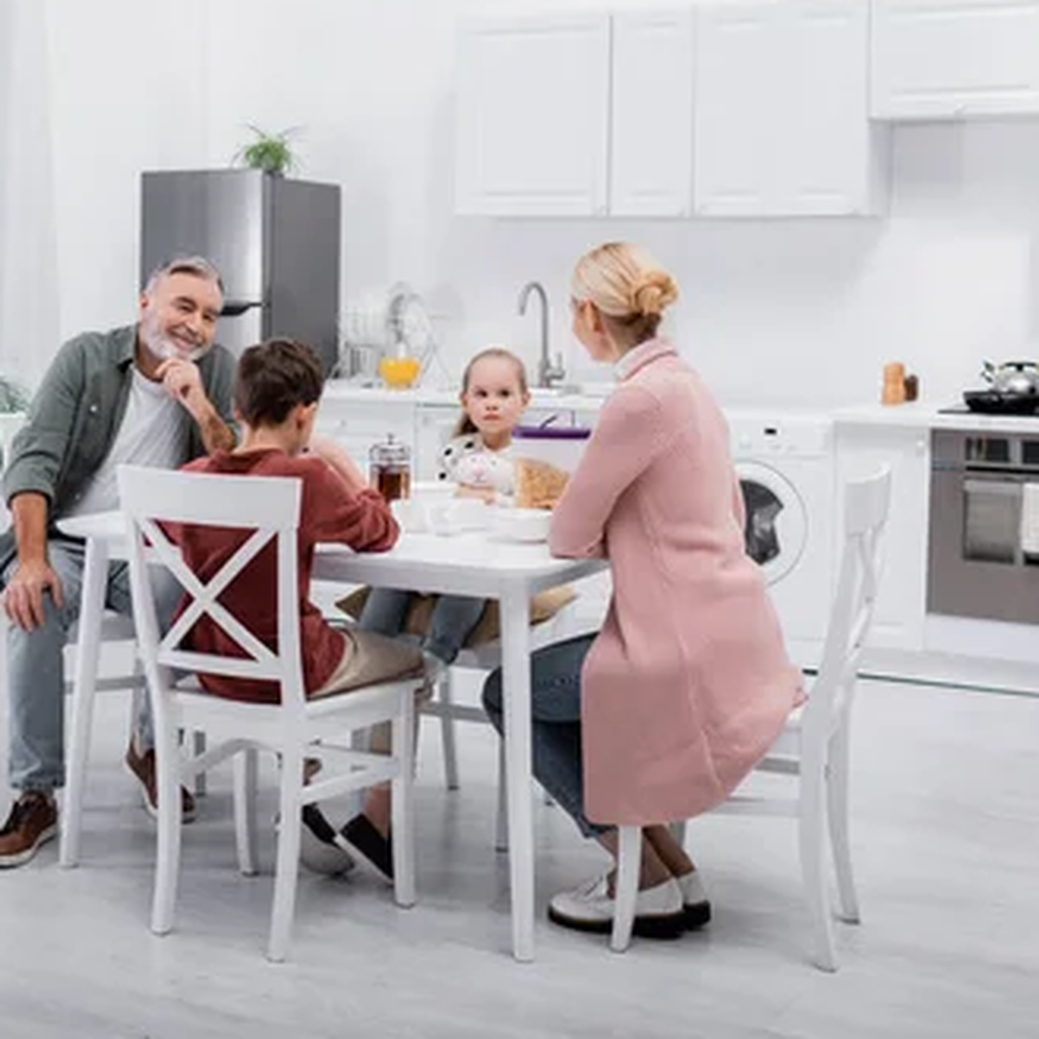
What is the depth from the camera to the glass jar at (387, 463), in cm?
372.5
